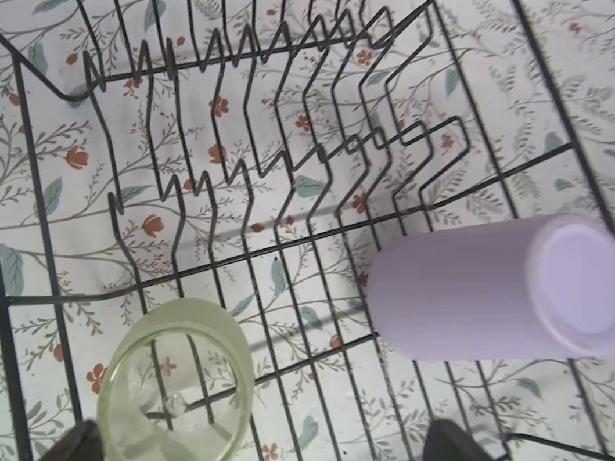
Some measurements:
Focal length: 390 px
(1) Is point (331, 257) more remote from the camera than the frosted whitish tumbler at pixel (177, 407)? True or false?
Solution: True
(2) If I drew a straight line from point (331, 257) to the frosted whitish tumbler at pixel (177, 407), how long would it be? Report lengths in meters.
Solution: ~0.155 m
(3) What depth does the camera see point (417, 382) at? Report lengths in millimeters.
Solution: It's roughly 325 mm from the lens.
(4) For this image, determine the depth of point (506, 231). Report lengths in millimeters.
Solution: 203 mm, roughly.
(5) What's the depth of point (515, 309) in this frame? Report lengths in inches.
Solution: I'd estimate 7.4 in.
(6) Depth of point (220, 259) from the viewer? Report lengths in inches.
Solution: Point (220, 259) sits about 11.7 in away.
